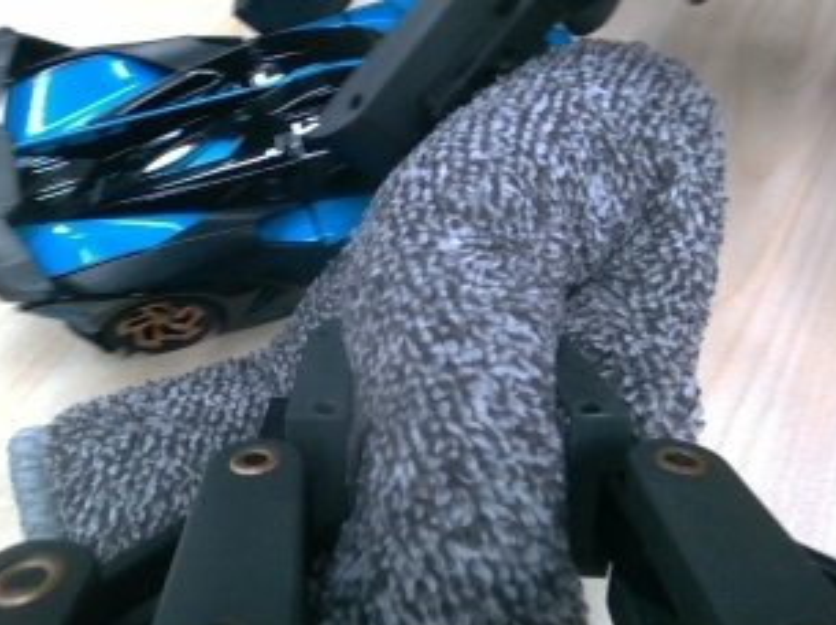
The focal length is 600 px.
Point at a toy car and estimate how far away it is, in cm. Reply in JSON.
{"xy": [143, 212], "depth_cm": 11.2}
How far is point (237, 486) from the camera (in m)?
0.061
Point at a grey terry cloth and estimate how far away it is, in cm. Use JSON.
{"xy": [541, 231], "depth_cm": 7.8}
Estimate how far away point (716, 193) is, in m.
0.087
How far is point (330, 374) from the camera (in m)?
0.077
